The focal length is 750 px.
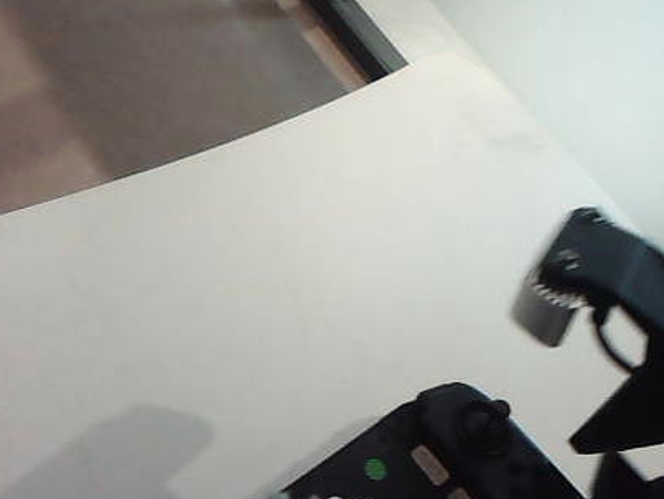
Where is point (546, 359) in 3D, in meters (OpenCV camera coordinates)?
(0.134, 0.069, 0.465)

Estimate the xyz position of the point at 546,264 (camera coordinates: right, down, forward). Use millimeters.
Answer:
(83, 6, 287)

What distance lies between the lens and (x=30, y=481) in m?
0.319

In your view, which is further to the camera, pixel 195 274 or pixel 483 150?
pixel 483 150

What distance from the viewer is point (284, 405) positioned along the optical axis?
38.2 cm

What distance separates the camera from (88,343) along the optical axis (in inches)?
14.27

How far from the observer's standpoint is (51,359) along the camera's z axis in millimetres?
352

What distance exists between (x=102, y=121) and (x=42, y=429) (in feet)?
3.873

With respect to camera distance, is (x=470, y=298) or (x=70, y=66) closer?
(x=470, y=298)

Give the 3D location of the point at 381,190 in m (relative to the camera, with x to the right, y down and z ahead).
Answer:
(0.033, -0.040, 0.501)

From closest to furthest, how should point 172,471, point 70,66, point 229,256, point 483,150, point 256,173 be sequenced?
point 172,471, point 229,256, point 256,173, point 483,150, point 70,66

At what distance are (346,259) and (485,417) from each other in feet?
0.441

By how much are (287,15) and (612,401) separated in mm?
1636

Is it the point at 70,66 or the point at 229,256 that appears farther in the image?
the point at 70,66

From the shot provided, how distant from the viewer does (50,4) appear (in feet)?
5.088

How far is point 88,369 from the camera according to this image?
1.166ft

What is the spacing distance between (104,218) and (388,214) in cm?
17.9

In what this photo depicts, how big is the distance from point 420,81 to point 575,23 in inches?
30.62

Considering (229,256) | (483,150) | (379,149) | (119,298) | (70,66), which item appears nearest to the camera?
(119,298)

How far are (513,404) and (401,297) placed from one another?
0.090m

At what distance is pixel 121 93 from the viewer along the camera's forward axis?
148.2 cm

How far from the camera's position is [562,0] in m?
1.254

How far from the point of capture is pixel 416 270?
0.470 meters
